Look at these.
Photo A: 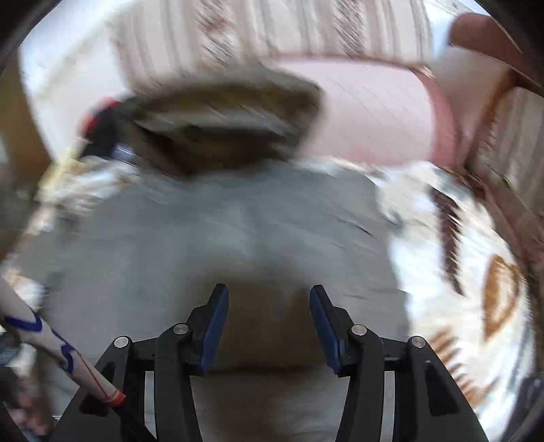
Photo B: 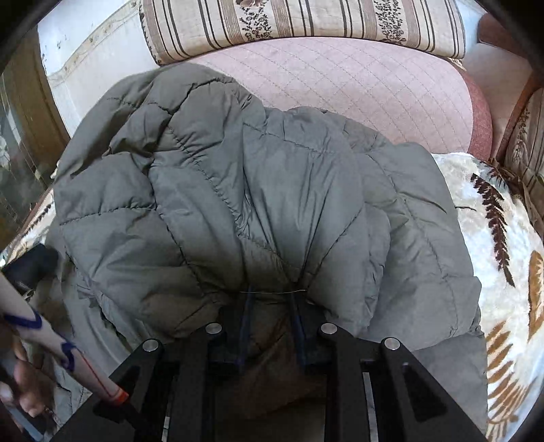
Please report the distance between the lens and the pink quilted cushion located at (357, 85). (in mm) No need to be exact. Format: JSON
{"result_mm": 262}
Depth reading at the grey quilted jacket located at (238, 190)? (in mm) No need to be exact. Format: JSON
{"result_mm": 113}
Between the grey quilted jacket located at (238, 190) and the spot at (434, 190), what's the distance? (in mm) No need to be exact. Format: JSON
{"result_mm": 155}
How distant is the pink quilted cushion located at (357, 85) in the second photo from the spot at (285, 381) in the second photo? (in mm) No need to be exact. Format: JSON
{"result_mm": 395}
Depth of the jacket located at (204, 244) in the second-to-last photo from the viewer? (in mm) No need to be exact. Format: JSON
{"result_mm": 228}
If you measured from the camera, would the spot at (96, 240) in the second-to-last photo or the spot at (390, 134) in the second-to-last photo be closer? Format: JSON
{"result": "spot at (96, 240) in the second-to-last photo"}
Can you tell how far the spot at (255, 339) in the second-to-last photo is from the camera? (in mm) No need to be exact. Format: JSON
{"result_mm": 151}
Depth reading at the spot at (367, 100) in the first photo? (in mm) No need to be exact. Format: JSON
{"result_mm": 301}
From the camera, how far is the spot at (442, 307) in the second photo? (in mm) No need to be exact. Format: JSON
{"result_mm": 91}
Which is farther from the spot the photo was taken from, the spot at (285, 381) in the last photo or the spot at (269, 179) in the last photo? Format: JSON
{"result": "spot at (269, 179) in the last photo"}
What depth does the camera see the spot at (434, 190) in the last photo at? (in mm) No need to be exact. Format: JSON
{"result_mm": 130}
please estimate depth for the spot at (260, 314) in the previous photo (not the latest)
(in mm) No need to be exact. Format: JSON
{"result_mm": 166}
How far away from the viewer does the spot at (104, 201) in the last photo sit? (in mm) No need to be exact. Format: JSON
{"result_mm": 86}
